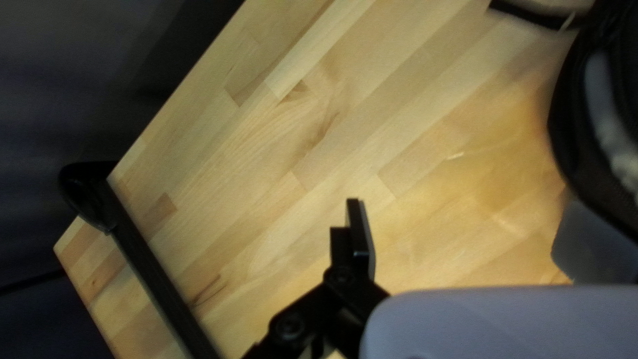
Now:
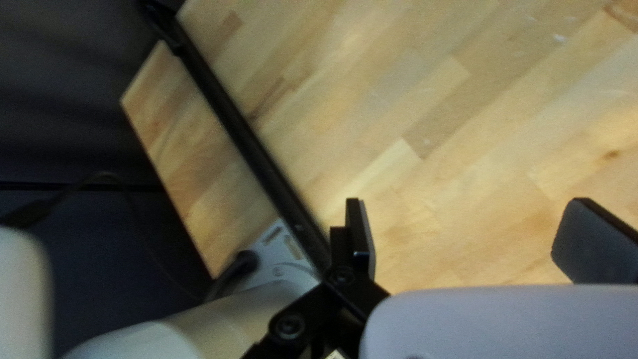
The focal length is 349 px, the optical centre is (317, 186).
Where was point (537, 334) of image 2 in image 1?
on the gripper
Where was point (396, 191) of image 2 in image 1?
out of view
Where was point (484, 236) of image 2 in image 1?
out of view
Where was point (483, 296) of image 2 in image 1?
on the gripper
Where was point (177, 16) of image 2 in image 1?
[109, 179]
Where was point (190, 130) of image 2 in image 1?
[129, 300]
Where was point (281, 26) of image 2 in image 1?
[213, 226]
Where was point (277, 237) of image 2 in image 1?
out of view
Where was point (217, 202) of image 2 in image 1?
out of view
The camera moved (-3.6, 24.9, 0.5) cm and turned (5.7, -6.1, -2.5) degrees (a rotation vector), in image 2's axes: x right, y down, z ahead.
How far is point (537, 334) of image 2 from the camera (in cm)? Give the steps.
Match in image 1: it moves with the camera, so can't triangulate
Depth ≈ 6.9 cm
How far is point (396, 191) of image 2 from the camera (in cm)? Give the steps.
Match in image 1: out of view, so can't triangulate
Depth ≈ 31.2 cm
